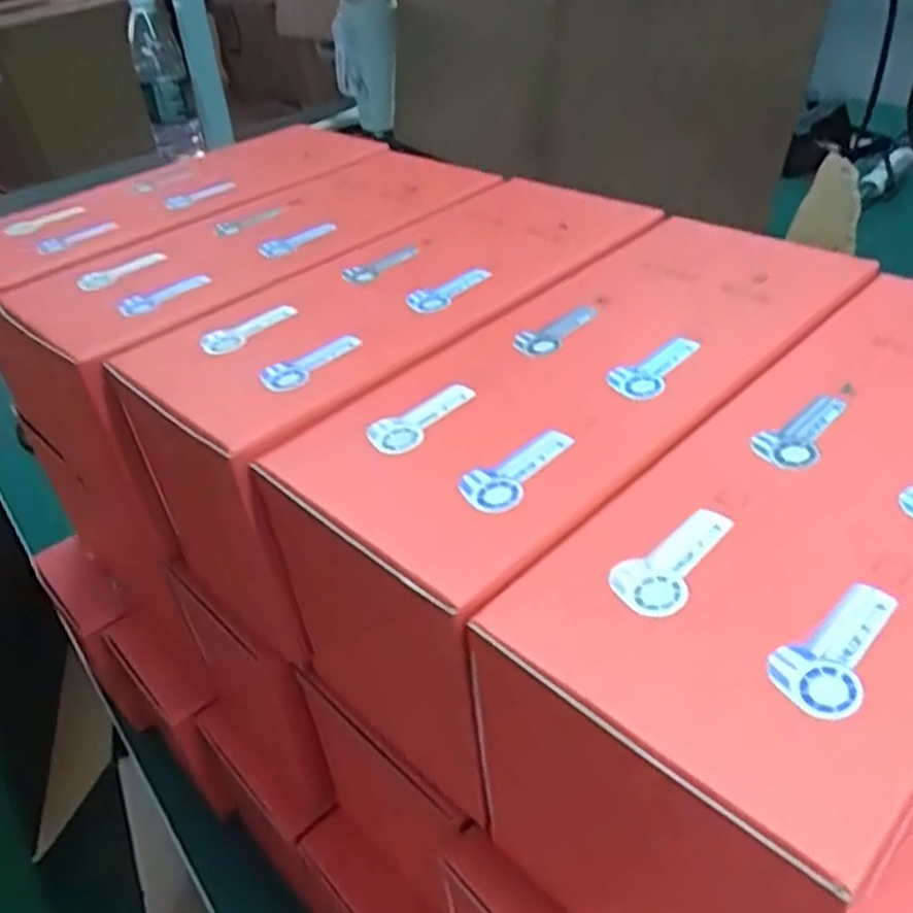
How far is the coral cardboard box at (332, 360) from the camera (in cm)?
27.5
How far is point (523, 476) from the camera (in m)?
0.196
